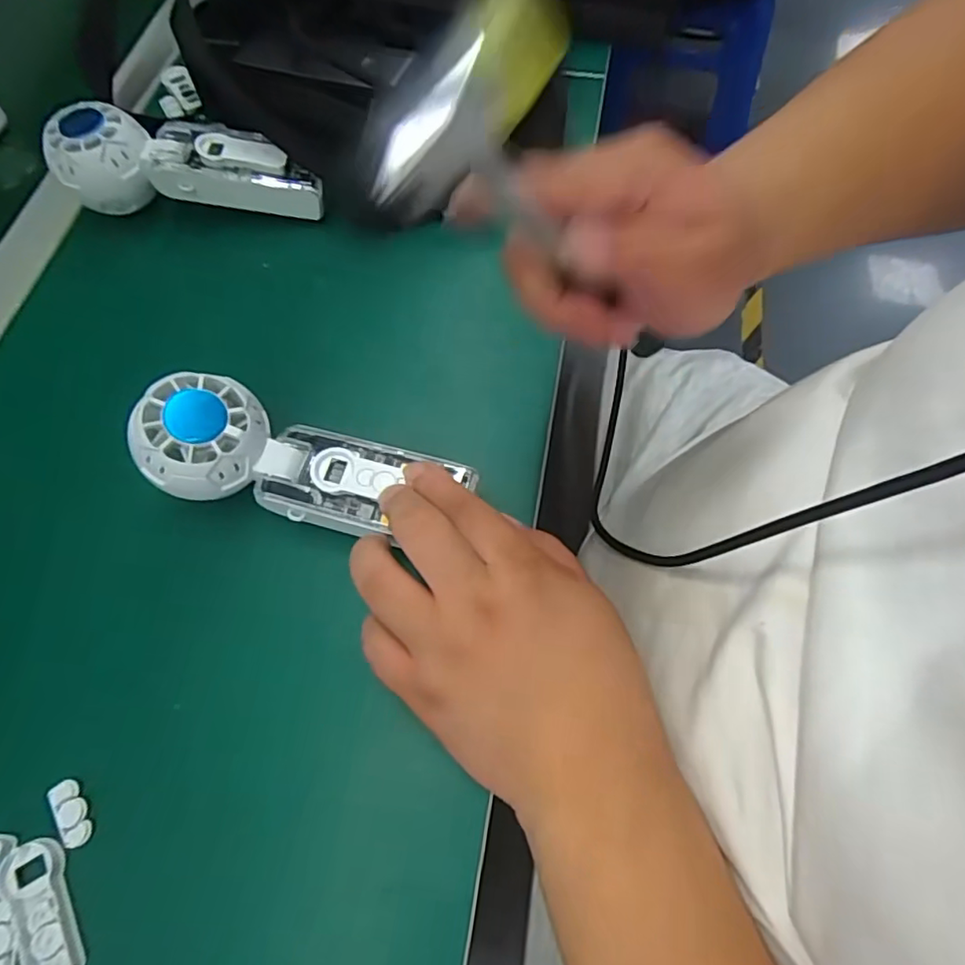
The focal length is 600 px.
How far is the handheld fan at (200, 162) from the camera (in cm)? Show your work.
Endpoints: (51, 172), (319, 180)
True span ≈ 17.5 cm
Span in the image = √((319 - 51)² + (180 - 172)²) = 268 px
Distance = focal length × true span / span in the image = 600 × 17.5 / 268 = 39.2 cm
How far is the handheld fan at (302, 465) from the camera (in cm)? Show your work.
Endpoints: (127, 422), (390, 530)
True span ≈ 14.3 cm
Span in the image = √((390 - 127)² + (530 - 422)²) = 284 px
Distance = focal length × true span / span in the image = 600 × 14.3 / 284 = 30.2 cm
